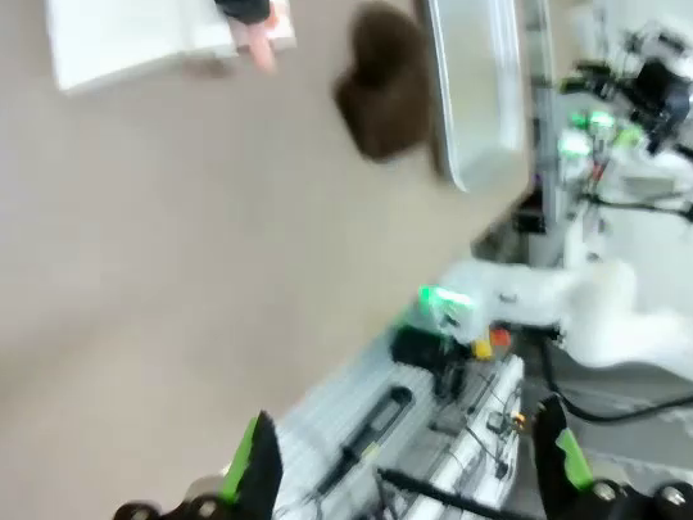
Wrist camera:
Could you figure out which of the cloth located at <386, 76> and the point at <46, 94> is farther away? The cloth located at <386, 76> is further away.
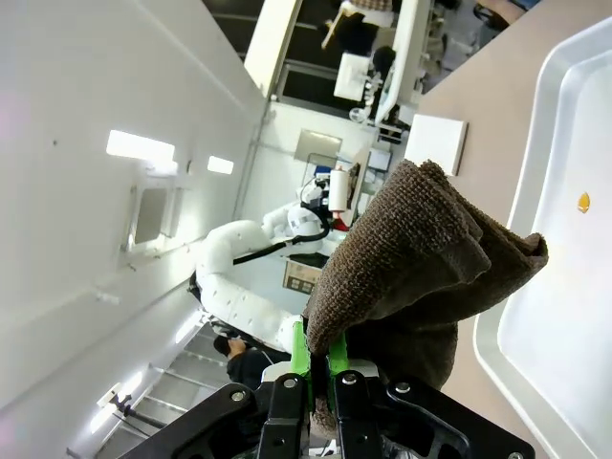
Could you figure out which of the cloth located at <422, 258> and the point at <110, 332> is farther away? The point at <110, 332> is further away.
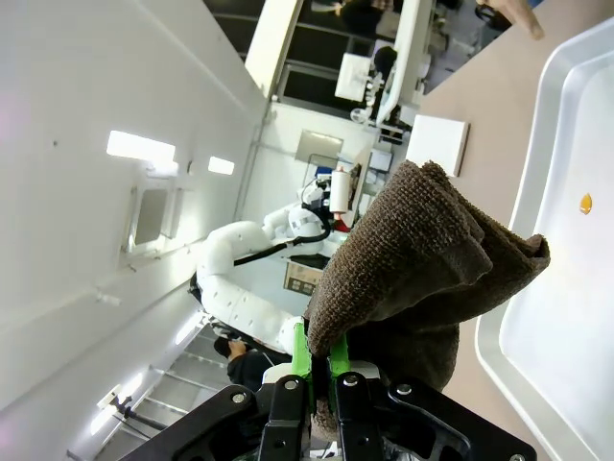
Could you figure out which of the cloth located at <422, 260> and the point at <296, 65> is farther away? The point at <296, 65> is further away.
